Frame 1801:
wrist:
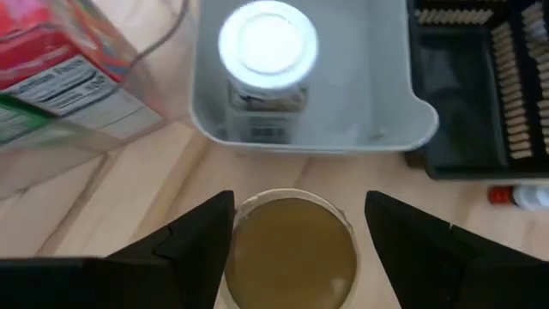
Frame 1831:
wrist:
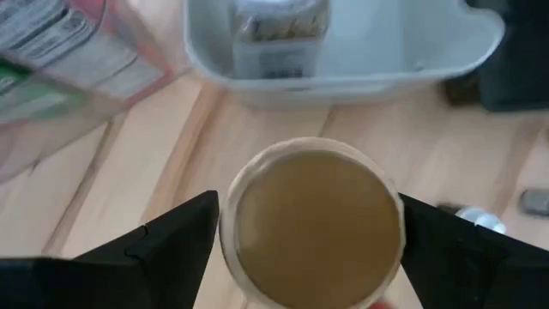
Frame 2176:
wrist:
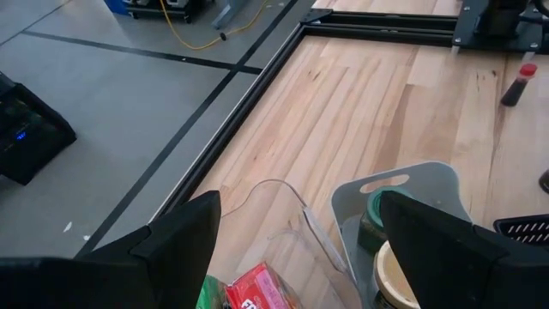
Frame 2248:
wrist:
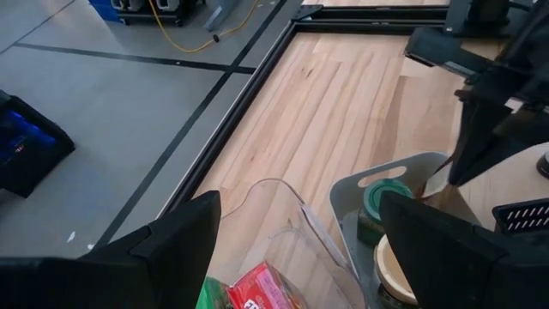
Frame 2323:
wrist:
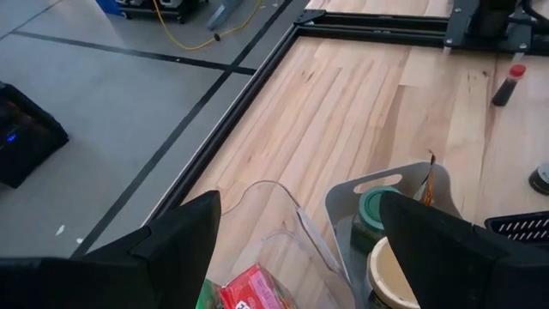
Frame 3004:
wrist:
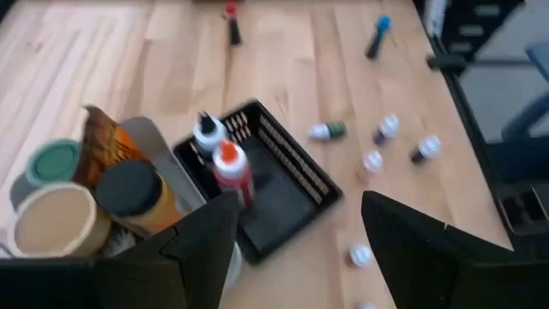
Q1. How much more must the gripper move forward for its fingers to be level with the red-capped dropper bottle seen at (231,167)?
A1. ~12 centimeters.

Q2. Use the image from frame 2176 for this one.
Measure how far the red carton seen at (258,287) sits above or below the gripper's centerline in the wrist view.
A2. 12 centimeters down.

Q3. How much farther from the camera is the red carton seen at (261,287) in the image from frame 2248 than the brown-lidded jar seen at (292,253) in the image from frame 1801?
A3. 11 centimeters.

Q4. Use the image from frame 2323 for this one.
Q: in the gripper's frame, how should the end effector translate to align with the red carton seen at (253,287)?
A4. 3 centimeters left, 12 centimeters down.

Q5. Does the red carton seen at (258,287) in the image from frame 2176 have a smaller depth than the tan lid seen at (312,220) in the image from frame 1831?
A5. Nope.

